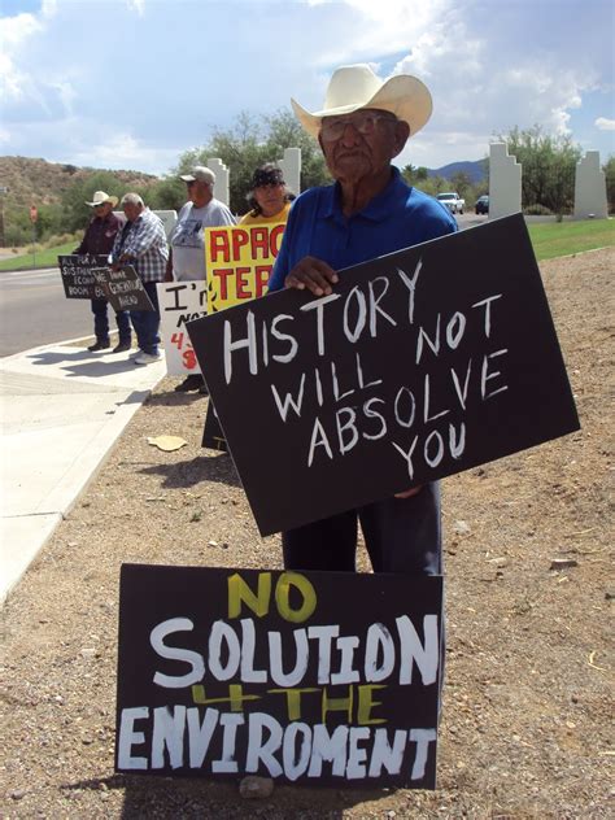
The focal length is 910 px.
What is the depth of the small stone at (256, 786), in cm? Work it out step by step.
Opposite edges: (238, 787), (273, 788)
Real size ≈ 9.9 cm
Apparent size = √((273 - 238)² + (788 - 787)²) = 35 px
Depth = focal length · real size / apparent size = 910 · 9.9 / 35 = 257.4 cm
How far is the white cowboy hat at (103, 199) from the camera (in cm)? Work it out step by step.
Opposite edges: (85, 202), (118, 201)
Real size ≈ 35.8 cm
Apparent size = √((118 - 85)² + (202 - 201)²) = 33 px
Depth = focal length · real size / apparent size = 910 · 35.8 / 33 = 987.2 cm
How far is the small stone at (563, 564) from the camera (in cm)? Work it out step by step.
Opposite edges: (550, 564), (578, 564)
Real size ≈ 12.5 cm
Apparent size = 578 - 550 = 28 px
Depth = focal length · real size / apparent size = 910 · 12.5 / 28 = 406.2 cm
